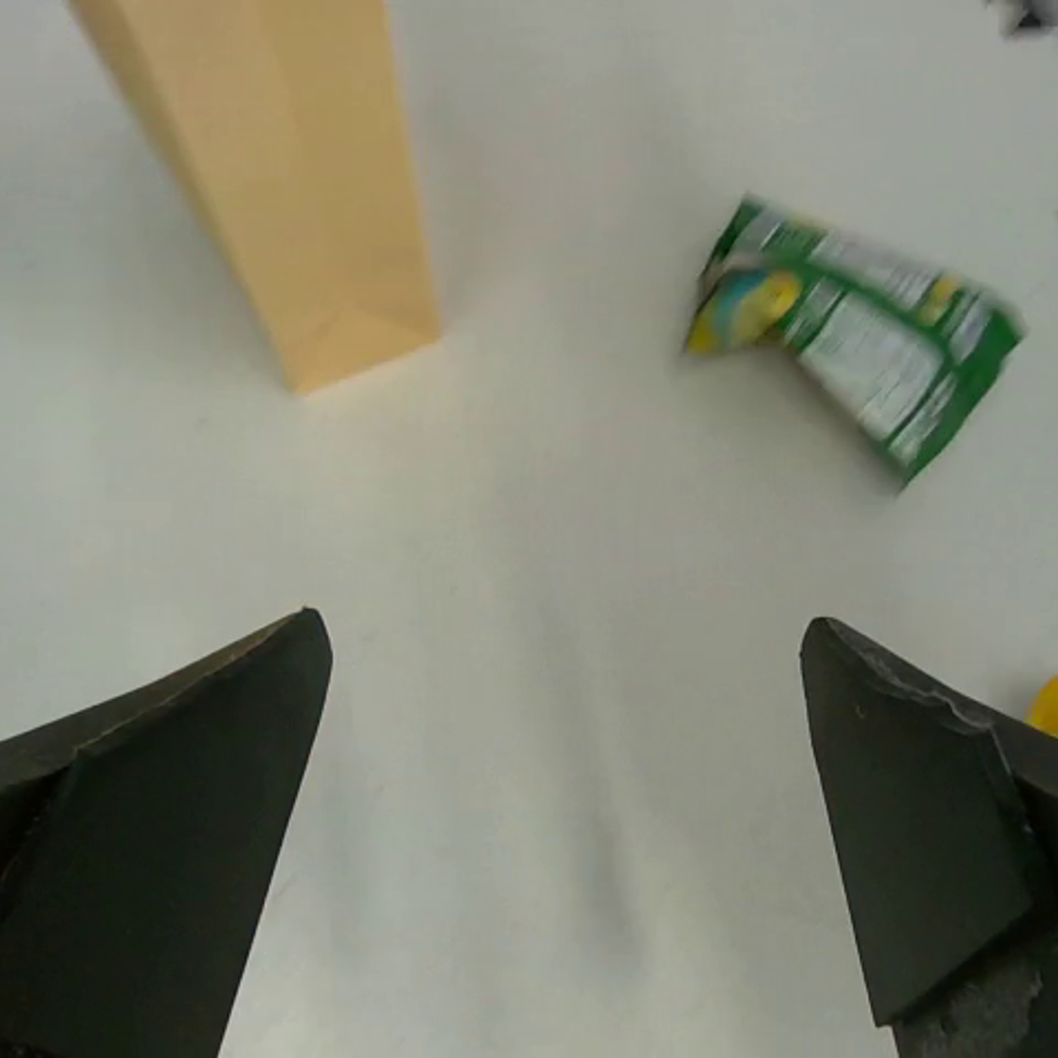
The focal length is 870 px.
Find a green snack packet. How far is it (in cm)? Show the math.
Position in the image: (900, 340)
Edges: (717, 246), (975, 404)
Size in the image = √((975 − 717)² + (404 − 246)²) = 303 px
Physical size ≈ 15.8 cm
Depth = focal length × physical size ÷ size in the image = 870 × 15.8 ÷ 303 = 45.4 cm
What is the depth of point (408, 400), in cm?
43.8
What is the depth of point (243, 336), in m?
0.45
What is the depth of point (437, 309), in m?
0.46
